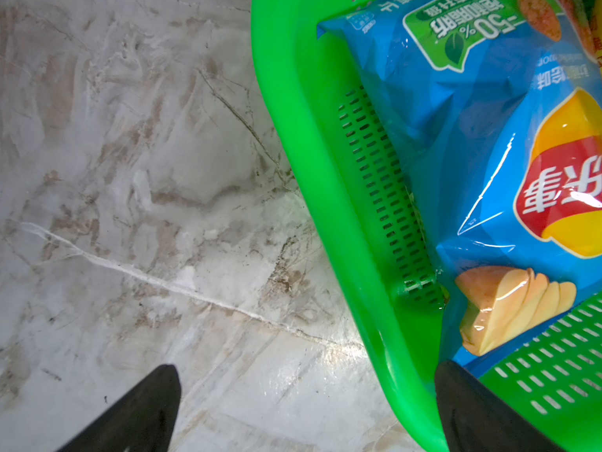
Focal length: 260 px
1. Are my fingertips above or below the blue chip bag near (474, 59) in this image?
Below
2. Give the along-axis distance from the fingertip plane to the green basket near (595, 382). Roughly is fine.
~1 inch
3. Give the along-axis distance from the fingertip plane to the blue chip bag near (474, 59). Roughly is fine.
~3 inches
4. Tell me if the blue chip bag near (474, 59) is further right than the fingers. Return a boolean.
True
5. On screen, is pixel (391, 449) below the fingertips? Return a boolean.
True
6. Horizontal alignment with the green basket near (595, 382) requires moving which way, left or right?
Right
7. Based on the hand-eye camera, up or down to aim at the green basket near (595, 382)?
Down
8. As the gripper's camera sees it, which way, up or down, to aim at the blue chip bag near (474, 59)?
Up
